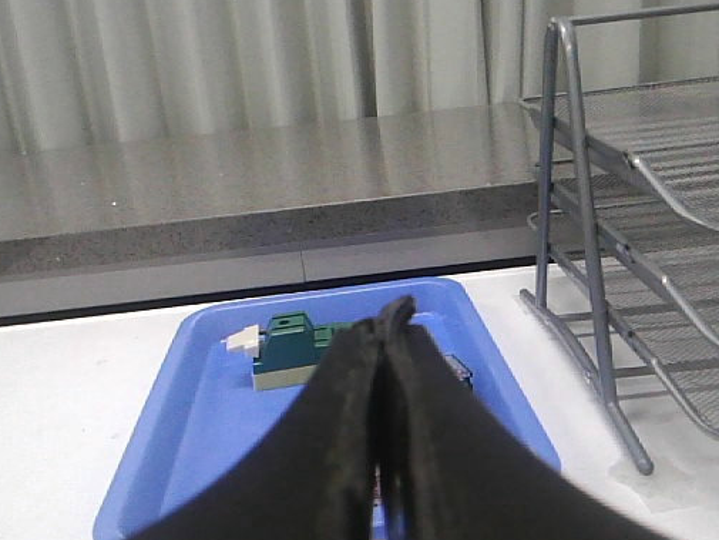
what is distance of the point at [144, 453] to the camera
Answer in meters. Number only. 0.465
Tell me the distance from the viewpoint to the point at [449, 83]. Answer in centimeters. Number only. 127.3
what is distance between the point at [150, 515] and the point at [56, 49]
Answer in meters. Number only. 1.076
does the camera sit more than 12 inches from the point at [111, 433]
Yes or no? yes
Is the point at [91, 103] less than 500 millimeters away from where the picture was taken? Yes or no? no
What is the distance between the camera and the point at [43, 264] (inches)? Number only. 29.7
